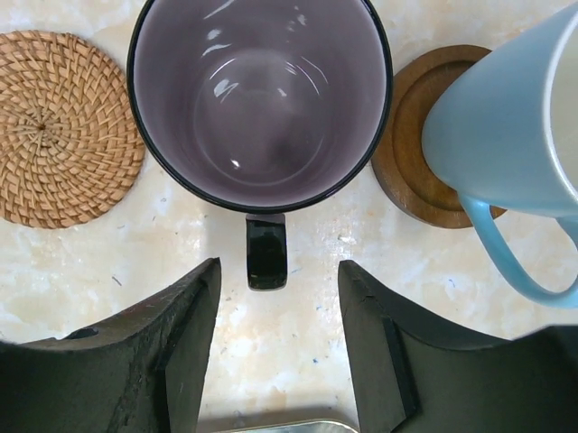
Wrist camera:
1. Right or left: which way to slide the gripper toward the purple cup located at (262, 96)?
left
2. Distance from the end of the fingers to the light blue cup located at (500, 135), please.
10.3 centimeters
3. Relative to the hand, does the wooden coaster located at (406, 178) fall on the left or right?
right
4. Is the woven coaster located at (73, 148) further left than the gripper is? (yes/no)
yes
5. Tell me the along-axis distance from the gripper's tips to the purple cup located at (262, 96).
9.2 centimeters
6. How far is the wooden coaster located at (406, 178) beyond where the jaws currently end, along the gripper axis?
7.7 centimeters
